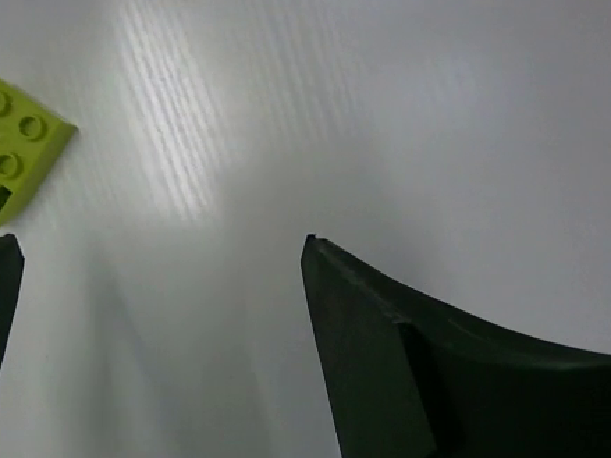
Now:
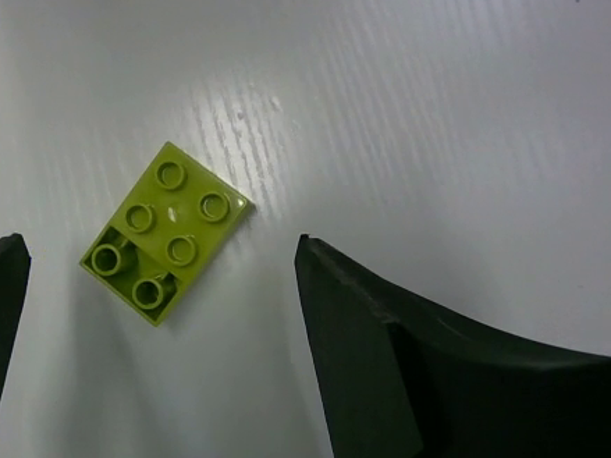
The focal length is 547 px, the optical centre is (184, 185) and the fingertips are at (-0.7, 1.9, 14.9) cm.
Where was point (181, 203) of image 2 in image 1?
[4, 125]
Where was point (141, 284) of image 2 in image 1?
out of view
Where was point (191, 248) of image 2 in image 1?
[14, 162]
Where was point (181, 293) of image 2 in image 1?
[11, 199]
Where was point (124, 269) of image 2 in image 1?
out of view
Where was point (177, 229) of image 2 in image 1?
[2, 147]
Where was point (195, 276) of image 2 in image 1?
[21, 185]
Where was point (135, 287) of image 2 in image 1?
out of view
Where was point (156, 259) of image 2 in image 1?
out of view
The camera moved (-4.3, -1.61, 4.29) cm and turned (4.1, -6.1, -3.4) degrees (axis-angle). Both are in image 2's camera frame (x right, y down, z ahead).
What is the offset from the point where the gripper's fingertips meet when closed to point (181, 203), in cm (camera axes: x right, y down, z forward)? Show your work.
Match in image 1: (4, 125)
Lens distortion: small
Corrected for the turn = (4, 125) rotated by (-4.1, 6.1, 3.4) degrees = (70, 157)
Shift in x = 70 − 181 = -111 px
Pixels from centre = 70 − 184 = -114 px
Depth = (focal length × move right − pixels from centre × move ahead) / shift = (547 × (-4.3) − (-114) × 4.29) / (-111) = (-2352.1 − (-489.06)) / (-111) = -1863.04 / (-111) = 16.8 cm
Right of the camera = (x − centre x) × depth / focal length = (181 − 184) × 16.8 / 547 = -0.1 cm
Down from the camera = (y − centre y) × depth / focal length = (203 − 185) × 16.8 / 547 = 0.6 cm
Offset = (right, down, depth) − fingertips = (-0.1, 0.6, 16.8) − (-0.7, 1.9, 14.9) = (0.6, -1.3, 1.9) cm
Would the fingertips close on that exact spot? no
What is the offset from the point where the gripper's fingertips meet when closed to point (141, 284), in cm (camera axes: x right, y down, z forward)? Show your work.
Match in image 1: out of view, so can't triangulate
Depth ≈ 16.7 cm
Right of the camera = (x − centre x) × depth / focal length = (141 − 184) × 16.7 / 547 = -1.3 cm
Down from the camera = (y − centre y) × depth / focal length = (284 − 185) × 16.7 / 547 = 3.0 cm
Offset = (right, down, depth) − fingertips = (-1.3, 3.0, 16.7) − (-0.7, 1.9, 14.9) = (-0.6, 1.1, 1.8) cm
Would the fingertips close on that exact spot? no
